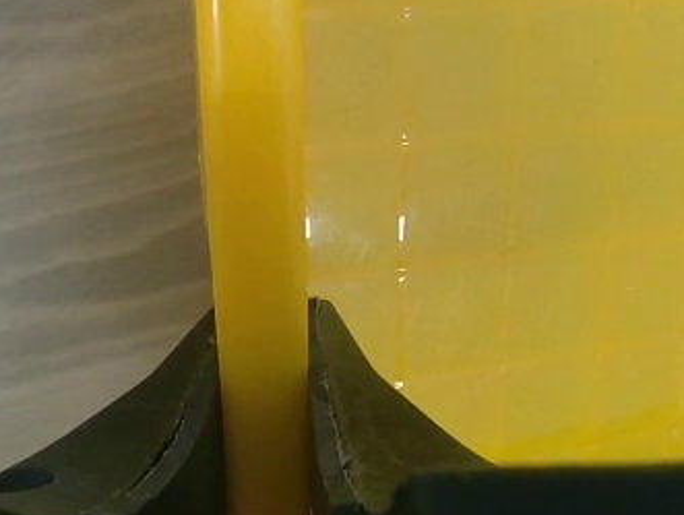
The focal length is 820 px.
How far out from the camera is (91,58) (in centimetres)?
14.7

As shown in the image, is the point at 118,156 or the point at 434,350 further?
the point at 434,350

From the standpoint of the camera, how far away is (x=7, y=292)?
0.516 ft

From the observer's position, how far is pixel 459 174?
17.4 centimetres

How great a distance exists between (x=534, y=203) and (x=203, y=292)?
0.244 feet

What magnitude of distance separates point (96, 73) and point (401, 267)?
0.244 feet

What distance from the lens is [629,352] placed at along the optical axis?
7.97 inches

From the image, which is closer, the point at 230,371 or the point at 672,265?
the point at 230,371

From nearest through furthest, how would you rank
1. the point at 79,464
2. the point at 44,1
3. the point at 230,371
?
the point at 79,464, the point at 230,371, the point at 44,1

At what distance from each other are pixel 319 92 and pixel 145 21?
0.035m

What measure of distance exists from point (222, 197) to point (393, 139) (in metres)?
0.071

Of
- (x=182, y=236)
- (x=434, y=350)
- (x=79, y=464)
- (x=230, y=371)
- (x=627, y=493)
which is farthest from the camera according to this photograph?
(x=434, y=350)

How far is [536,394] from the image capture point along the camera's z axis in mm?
199

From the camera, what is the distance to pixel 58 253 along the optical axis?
158 millimetres

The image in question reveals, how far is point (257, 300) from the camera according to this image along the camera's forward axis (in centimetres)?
10.7

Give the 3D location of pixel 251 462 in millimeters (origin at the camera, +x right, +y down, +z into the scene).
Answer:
(-12, 27, 110)

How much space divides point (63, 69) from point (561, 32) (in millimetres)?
100

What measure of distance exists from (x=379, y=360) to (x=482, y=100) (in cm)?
6.0

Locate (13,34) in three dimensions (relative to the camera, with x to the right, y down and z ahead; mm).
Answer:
(-59, -40, 141)

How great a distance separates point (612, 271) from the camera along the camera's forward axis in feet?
0.633

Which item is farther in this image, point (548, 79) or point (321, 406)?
point (548, 79)

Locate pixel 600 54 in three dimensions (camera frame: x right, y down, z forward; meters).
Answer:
(0.054, -0.043, 0.173)

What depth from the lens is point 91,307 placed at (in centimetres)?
16.4
